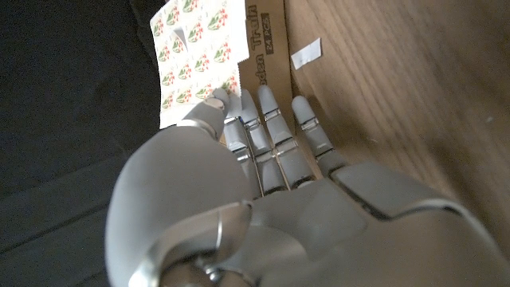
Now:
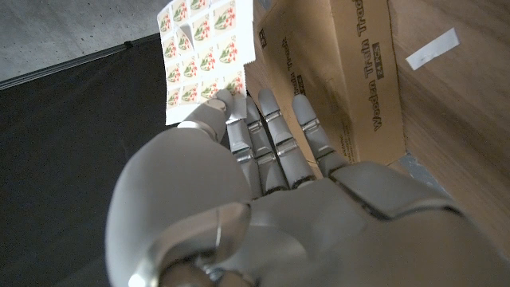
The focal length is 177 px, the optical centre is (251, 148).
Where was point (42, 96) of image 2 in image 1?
out of view
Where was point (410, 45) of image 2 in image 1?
[295, 43]
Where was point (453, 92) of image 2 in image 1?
[315, 98]
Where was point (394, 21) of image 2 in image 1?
[287, 13]
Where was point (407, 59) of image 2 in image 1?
[292, 56]
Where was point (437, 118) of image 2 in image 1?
hidden
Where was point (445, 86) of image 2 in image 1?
[311, 92]
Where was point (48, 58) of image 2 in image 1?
out of view
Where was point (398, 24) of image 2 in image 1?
[290, 17]
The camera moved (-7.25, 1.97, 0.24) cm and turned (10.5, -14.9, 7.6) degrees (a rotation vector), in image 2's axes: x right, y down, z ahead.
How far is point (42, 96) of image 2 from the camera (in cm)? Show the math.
In image 1: out of view, so can't triangulate
Depth by eye ≈ 56.7 cm
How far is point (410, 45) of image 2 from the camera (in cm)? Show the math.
In image 1: (295, 43)
Lens distortion: small, but non-square pixels can throw off triangulation
Depth by eye ≈ 16.4 cm
